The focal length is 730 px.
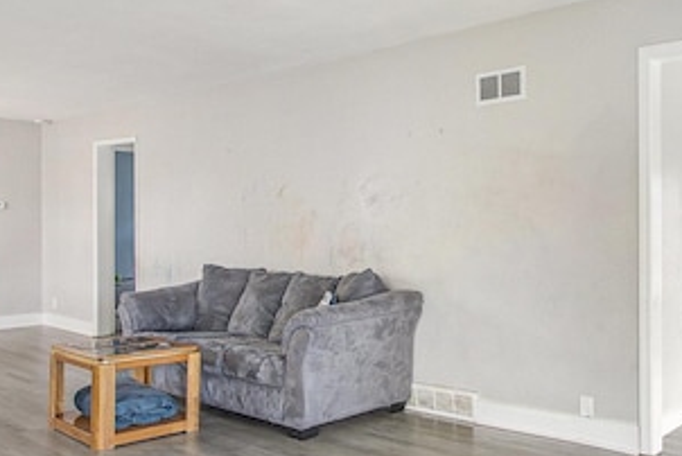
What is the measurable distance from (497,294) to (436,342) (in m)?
0.58

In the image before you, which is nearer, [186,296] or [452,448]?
[452,448]

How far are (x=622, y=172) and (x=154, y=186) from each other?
4.88 metres

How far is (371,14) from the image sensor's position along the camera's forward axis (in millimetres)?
4457

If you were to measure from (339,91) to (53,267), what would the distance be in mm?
5242

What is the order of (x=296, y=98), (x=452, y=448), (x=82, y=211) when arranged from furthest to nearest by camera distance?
1. (x=82, y=211)
2. (x=296, y=98)
3. (x=452, y=448)

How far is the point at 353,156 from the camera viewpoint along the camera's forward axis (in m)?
5.45

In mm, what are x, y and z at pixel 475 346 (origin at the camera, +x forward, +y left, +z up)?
(4661, -872, -758)

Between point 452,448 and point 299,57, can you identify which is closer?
point 452,448

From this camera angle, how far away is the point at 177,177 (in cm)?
717

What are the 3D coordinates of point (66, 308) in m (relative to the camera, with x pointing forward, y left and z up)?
(9.03, 3.20, -0.94)

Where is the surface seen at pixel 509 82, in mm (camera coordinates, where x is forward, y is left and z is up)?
(4493, -1063, 915)

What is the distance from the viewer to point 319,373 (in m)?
4.35

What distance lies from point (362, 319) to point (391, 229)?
33.5 inches

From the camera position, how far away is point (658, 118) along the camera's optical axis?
12.8 ft

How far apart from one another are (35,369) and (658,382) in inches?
201

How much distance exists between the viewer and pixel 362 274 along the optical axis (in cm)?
507

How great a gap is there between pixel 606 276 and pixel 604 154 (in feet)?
2.27

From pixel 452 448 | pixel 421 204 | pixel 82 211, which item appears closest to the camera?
pixel 452 448

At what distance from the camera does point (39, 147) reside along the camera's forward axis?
371 inches

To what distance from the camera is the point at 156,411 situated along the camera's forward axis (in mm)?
4552

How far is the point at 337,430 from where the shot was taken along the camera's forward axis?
4.54 m

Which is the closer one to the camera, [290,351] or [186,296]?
[290,351]
